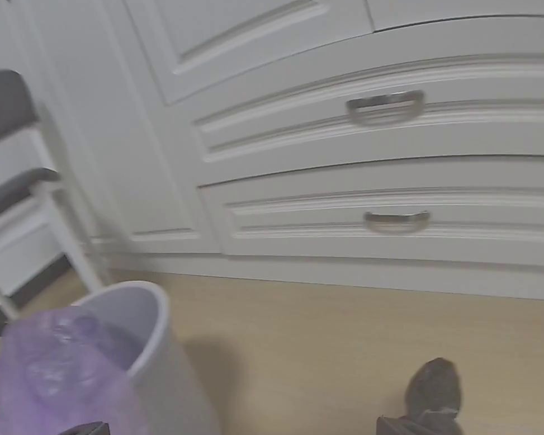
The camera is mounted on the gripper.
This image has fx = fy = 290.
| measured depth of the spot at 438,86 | 36.0cm |
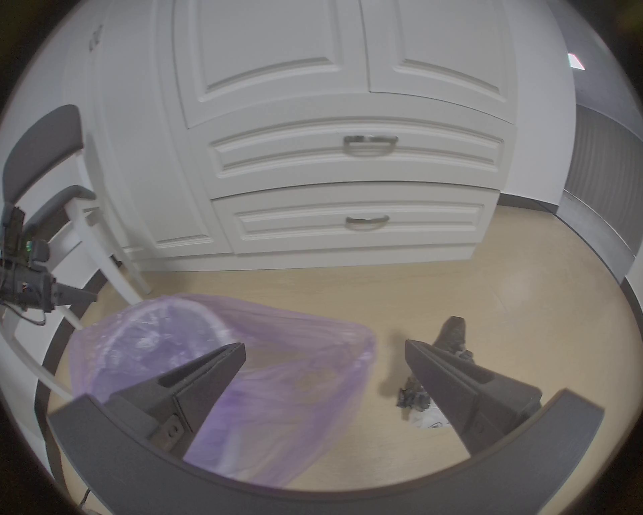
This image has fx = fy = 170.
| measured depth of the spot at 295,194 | 38.8cm |
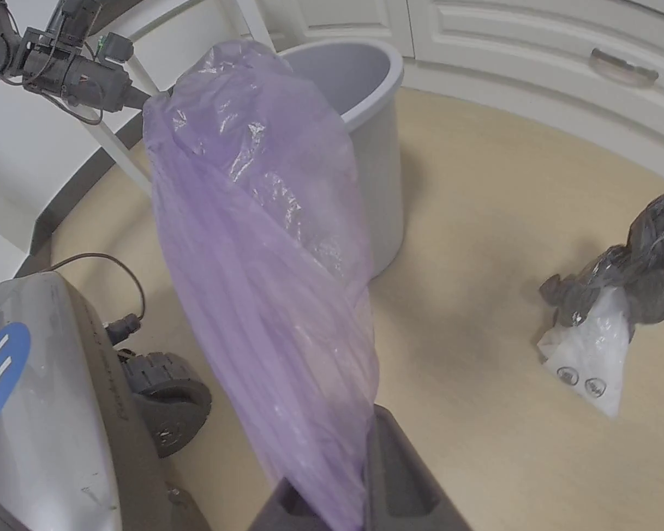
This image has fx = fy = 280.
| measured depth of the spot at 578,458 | 19.1cm |
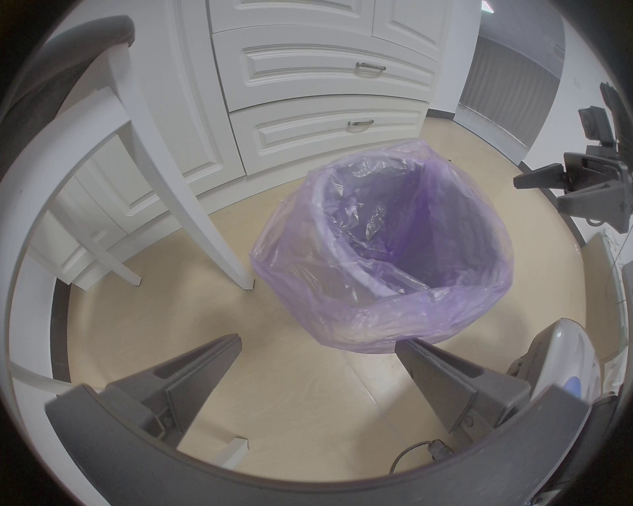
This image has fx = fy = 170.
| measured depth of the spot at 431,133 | 93.9cm |
